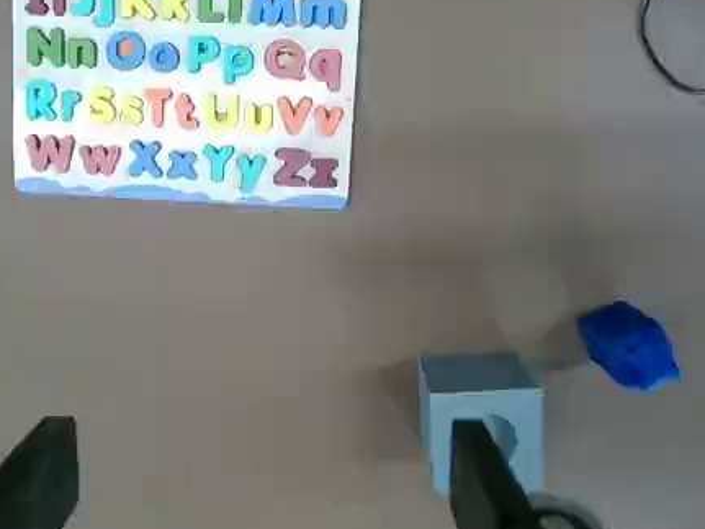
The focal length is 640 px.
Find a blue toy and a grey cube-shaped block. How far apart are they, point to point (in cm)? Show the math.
Blue toy: at (624, 339), depth ≈ 51.6 cm
Grey cube-shaped block: at (489, 388), depth ≈ 51.3 cm
Gap in the image plane ≈ 11.7 cm
Depth gap = 51.6 - 51.3 = 0.3 cm
Straight-line distance = √(gap in the image plane² + depth gap²) = √(11.7² + 0.3²) = 11.7 cm
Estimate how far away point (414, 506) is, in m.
0.62
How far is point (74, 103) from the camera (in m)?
0.56
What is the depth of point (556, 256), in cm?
57.0
